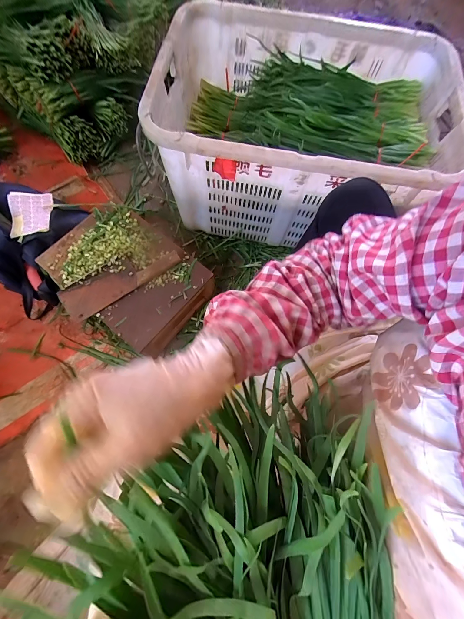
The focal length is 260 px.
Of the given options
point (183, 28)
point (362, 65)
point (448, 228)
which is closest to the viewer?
point (448, 228)

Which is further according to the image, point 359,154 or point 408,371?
point 359,154

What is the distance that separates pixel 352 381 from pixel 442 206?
8.40 inches

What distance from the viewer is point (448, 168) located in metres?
0.562

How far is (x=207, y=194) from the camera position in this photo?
2.136 ft

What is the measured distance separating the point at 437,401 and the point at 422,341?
5.4 cm

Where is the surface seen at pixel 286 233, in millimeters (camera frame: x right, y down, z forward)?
(157, -218, 755)

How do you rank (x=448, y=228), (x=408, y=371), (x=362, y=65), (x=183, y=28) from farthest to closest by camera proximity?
(x=362, y=65) → (x=183, y=28) → (x=408, y=371) → (x=448, y=228)

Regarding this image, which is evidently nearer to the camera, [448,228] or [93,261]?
[448,228]

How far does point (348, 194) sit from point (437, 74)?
0.603 meters

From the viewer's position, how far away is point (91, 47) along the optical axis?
2.431 feet

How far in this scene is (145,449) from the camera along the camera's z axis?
14.9cm

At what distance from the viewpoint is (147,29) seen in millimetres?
775

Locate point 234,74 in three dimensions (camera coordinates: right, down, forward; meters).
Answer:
(0.008, -0.646, 0.723)

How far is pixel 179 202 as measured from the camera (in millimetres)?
710

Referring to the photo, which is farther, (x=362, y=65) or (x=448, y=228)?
(x=362, y=65)

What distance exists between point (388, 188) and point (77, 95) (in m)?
0.885

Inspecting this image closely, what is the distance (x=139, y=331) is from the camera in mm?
620

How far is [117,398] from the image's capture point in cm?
15.7

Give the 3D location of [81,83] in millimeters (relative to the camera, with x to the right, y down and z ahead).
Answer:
(-431, -646, 751)

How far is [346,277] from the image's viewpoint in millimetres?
244

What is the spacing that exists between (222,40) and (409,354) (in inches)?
33.65

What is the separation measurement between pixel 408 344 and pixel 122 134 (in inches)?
40.60
